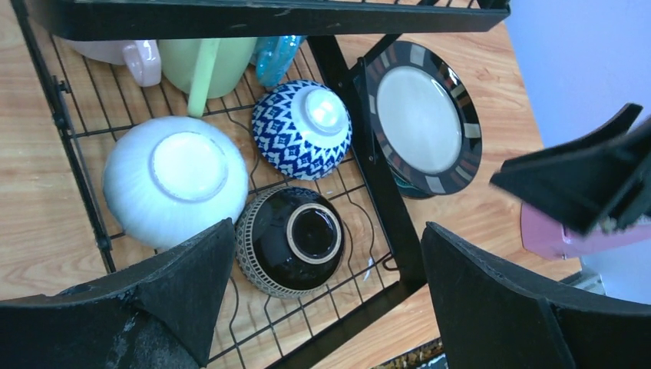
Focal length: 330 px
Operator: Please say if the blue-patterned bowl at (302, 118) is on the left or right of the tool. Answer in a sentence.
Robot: Relative to the end effector, the blue-patterned bowl at (302, 118) falls on the left.
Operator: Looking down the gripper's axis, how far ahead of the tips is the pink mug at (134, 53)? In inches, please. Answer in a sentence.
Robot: Moving straight along its axis, the tool tip reaches the level of the pink mug at (134, 53) after 6.8 inches.
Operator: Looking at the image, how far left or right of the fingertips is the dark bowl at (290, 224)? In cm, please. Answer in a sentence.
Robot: To be in line with the dark bowl at (290, 224), the fingertips should slide 3.4 centimetres left.
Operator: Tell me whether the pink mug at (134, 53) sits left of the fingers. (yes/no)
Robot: yes
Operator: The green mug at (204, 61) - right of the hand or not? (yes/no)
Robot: no
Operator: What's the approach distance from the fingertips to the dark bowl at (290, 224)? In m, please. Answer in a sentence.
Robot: Looking down the gripper's axis, the fingertips are behind the dark bowl at (290, 224) by 0.072 metres.
